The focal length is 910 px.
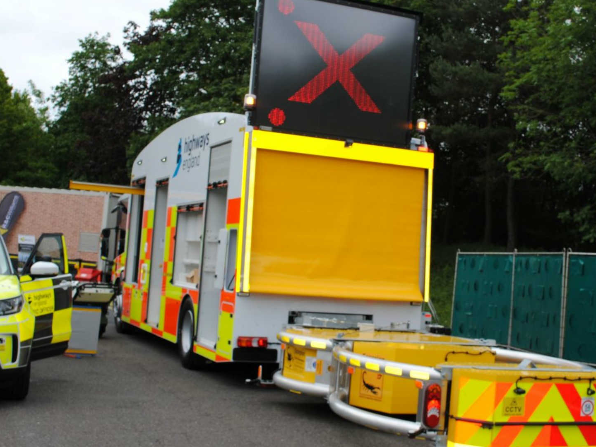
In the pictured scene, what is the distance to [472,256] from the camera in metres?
19.8

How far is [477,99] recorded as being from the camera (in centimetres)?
3614

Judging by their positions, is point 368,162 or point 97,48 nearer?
point 368,162

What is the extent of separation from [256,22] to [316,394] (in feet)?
14.5

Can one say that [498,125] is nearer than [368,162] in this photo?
No

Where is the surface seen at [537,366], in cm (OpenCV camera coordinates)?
(175, 104, 662)

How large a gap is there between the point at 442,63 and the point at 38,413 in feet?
93.1

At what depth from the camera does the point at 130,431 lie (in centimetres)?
776

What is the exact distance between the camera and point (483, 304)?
62.6 ft

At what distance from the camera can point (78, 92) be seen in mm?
49763

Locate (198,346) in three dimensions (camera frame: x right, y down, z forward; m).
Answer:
(-1.25, 1.55, 11.47)

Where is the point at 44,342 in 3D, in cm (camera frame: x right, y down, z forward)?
(-268, 126, 966)

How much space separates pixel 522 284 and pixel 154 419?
35.5 feet

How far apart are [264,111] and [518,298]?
29.9 feet

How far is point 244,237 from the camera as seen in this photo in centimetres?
1008

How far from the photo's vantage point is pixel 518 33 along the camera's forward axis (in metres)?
30.6

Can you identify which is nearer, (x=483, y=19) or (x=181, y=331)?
(x=181, y=331)

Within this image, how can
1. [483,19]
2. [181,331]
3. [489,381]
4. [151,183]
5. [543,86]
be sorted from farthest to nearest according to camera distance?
[483,19] → [543,86] → [151,183] → [181,331] → [489,381]

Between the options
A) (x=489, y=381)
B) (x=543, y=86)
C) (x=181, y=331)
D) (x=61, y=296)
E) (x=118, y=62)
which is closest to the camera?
(x=489, y=381)

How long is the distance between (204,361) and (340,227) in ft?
9.32

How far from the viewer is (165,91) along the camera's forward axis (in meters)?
41.4

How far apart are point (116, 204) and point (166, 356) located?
6.28 metres

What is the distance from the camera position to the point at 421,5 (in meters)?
37.3
